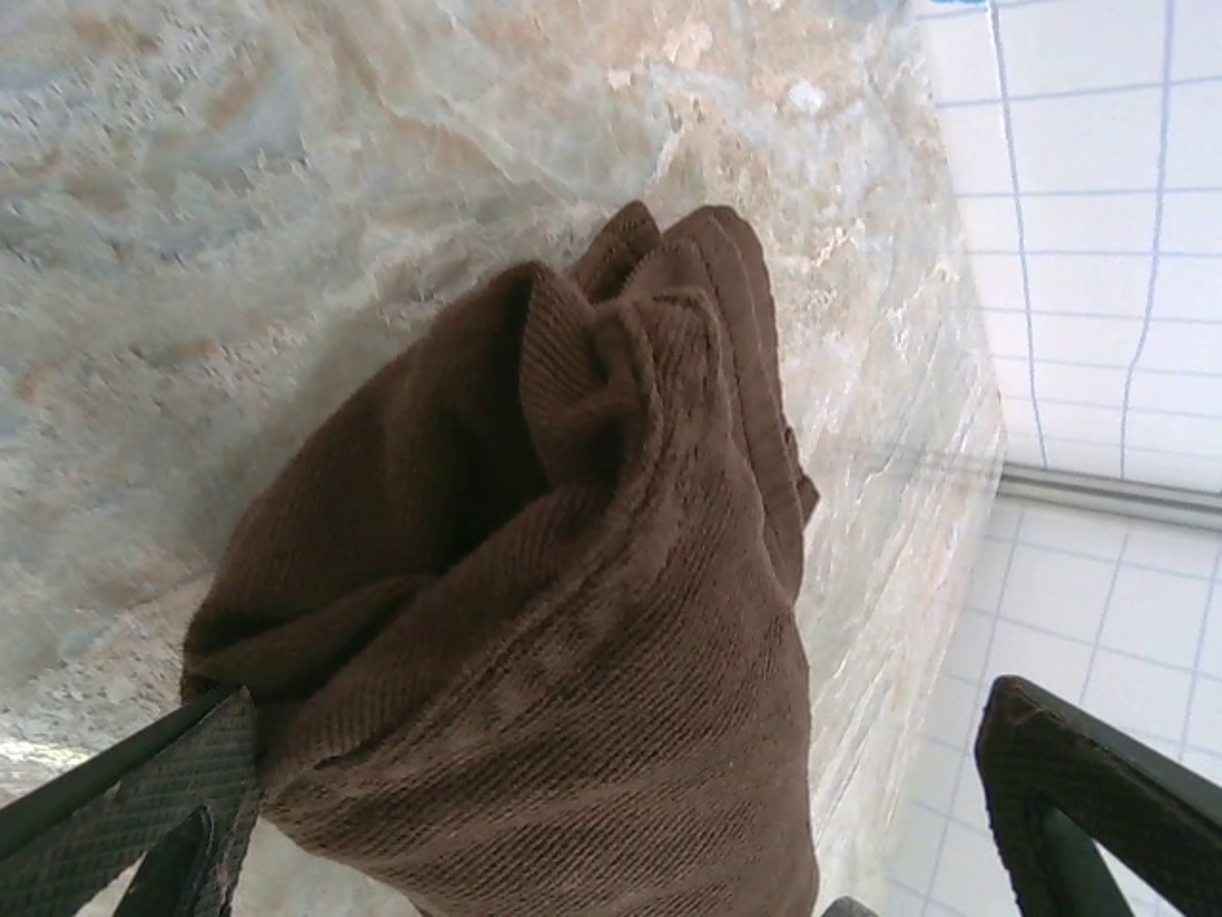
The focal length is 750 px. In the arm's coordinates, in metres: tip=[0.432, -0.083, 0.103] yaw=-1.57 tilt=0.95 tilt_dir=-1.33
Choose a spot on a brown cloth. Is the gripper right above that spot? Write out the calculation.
Brown cloth: at (499, 612)
Where the gripper would land: (547, 691)
Offset right in the picture ≈ -0.004 m
Offset up in the picture ≈ 0.012 m
Picture right, in the arm's axes = (cos(yaw), sin(yaw)) = (cos(-1.57), sin(-1.57)) = (0.001, -1.000)
Picture up, in the arm's axes = (-sin(yaw), cos(yaw)) = (1.000, 0.001)
Move = offset right * picture right + offset up * picture up = -0.004 * (0.001, -1.000) + 0.012 * (1.000, 0.001) = (0.012, 0.004) m
New position = tip + move = (0.432, -0.083) + (0.012, 0.004) = (0.444, -0.079) m
Distance to move = sqrt(0.012^2 + 0.004^2) = 0.013 m
Lined up (within 0.02 m)? 0.013 < 0.02, so yes
